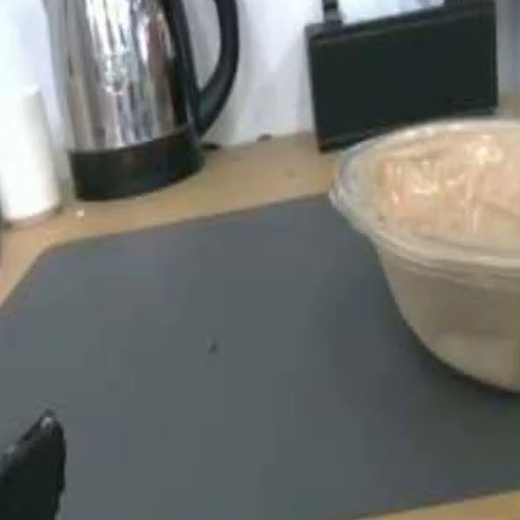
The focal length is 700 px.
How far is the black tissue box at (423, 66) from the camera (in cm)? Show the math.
True span ≈ 19.8 cm
Opposite edges: (311, 88), (496, 52)
Span in pixels = √((496 - 311)² + (88 - 52)²) = 188 px
Depth = focal length × true span / span in pixels = 700 × 19.8 / 188 = 73.7 cm
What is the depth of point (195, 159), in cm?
78.8
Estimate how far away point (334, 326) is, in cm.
40.5
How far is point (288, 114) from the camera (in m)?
0.867
